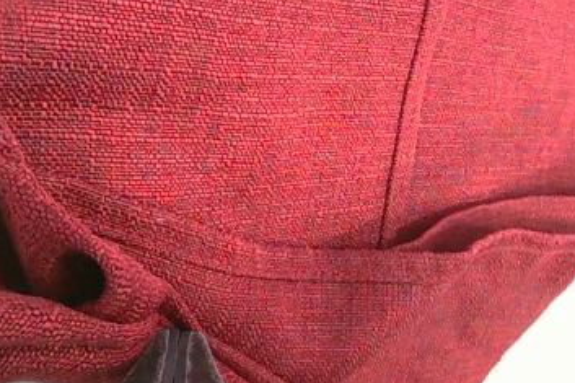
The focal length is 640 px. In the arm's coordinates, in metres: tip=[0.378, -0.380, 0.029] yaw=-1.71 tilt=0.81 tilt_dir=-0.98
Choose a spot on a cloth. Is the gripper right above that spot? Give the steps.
Cloth: pixel (302, 114)
Where the gripper would land: (163, 335)
Error right in the picture ≈ 0.043 m
Error up in the picture ≈ 0.049 m
Picture right, in the arm's axes = (cos(yaw), sin(yaw)) = (cos(-1.71), sin(-1.71)) = (-0.139, -0.990)
Picture up, in the arm's axes = (-sin(yaw), cos(yaw)) = (0.990, -0.139)
Move = error right × picture right + error up × picture up = 0.043 × (-0.139, -0.990) + 0.049 × (0.990, -0.139) = (0.043, -0.049) m
Target = tip + move = (0.378, -0.380) + (0.043, -0.049) = (0.421, -0.429) m
Distance to move = √(0.043² + (-0.049)²) = 0.065 m
Lined up (within 0.02 m)? 0.065 ≥ 0.02, so no
